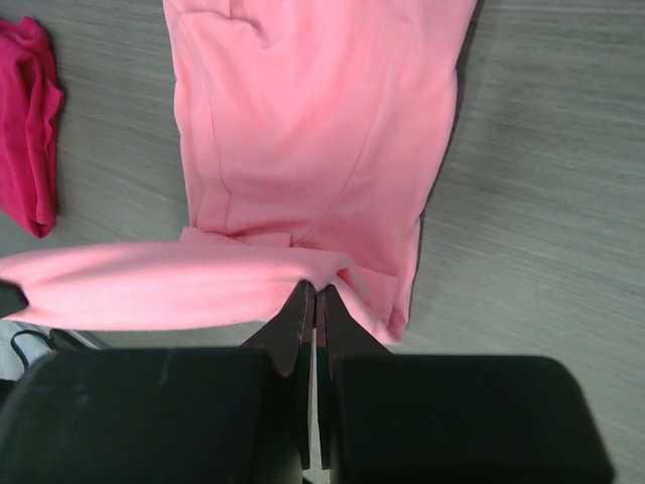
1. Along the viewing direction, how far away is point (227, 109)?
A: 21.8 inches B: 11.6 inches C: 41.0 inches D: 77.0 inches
B
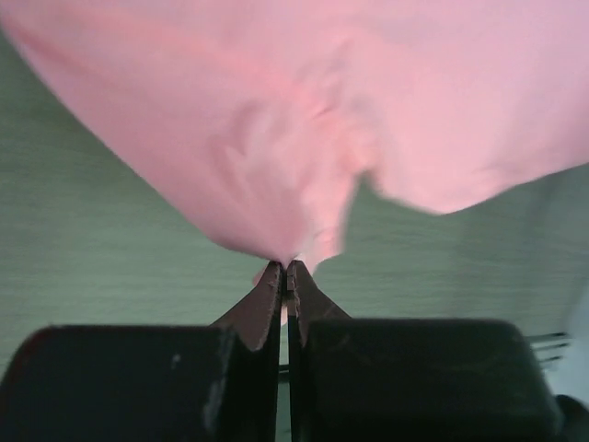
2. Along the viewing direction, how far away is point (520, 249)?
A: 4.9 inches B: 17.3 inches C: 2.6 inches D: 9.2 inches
B
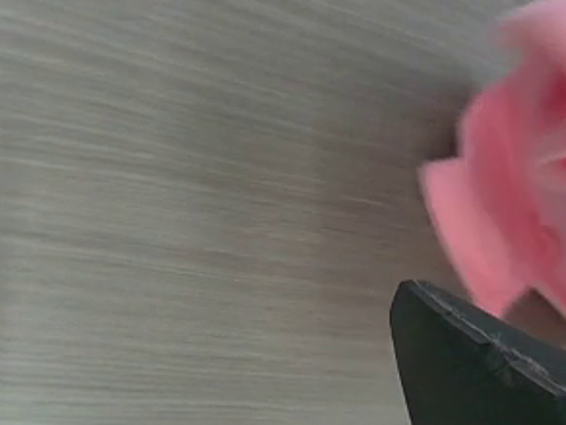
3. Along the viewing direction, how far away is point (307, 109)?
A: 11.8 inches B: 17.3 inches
B
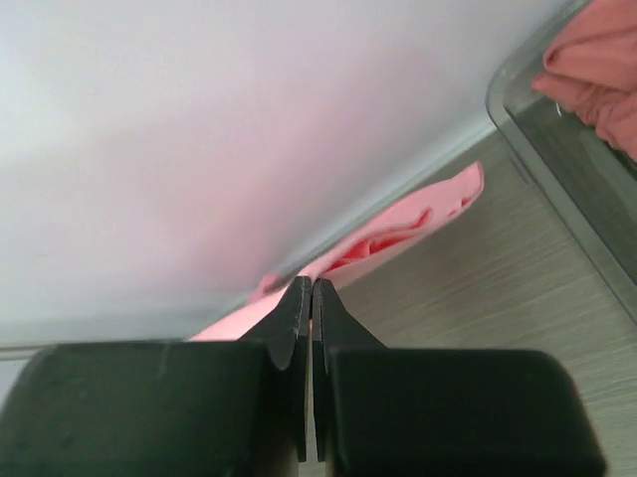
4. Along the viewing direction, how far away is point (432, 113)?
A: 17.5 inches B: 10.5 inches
A
